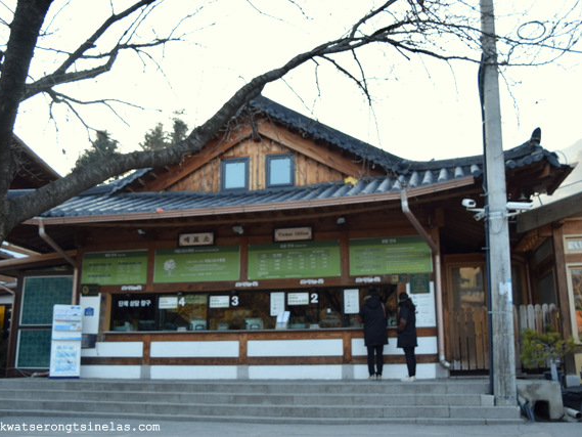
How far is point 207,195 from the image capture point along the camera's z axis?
1470 cm

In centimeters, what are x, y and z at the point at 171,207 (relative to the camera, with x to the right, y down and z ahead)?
(-252, -24, 1329)

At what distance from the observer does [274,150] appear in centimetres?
1485

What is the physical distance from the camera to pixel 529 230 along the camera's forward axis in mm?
11443

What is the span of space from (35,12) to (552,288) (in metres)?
10.3

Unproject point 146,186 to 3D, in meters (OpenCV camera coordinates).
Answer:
(-3.57, -0.78, 15.63)

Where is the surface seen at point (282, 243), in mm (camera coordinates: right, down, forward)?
(-166, 500, 12817)

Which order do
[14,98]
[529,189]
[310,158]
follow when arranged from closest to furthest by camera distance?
[14,98], [529,189], [310,158]

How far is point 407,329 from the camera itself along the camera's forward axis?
1088cm

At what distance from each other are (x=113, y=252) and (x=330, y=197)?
17.7 ft

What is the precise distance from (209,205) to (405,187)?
13.9 ft

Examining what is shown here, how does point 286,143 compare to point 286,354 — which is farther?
point 286,143

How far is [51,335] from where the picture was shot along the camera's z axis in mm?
14117

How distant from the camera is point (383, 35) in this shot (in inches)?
280

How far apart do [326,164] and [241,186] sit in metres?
2.11

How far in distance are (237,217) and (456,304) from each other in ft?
20.9

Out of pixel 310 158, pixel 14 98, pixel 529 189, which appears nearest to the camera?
pixel 14 98

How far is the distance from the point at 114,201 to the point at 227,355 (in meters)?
4.89

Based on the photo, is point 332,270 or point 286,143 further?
point 286,143

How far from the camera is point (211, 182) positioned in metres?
15.2

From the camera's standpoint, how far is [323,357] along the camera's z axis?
11905 millimetres

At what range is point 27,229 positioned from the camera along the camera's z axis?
13.5m
